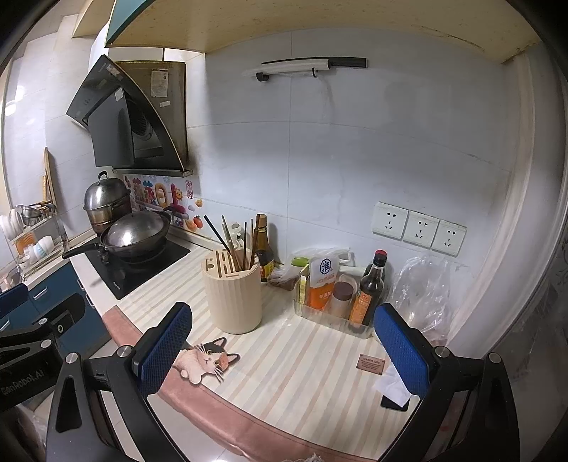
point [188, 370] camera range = 447 millimetres
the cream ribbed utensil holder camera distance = 491 millimetres
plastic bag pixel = [422, 288]
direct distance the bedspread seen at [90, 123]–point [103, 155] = bedspread not found
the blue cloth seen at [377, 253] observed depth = blue cloth not visible
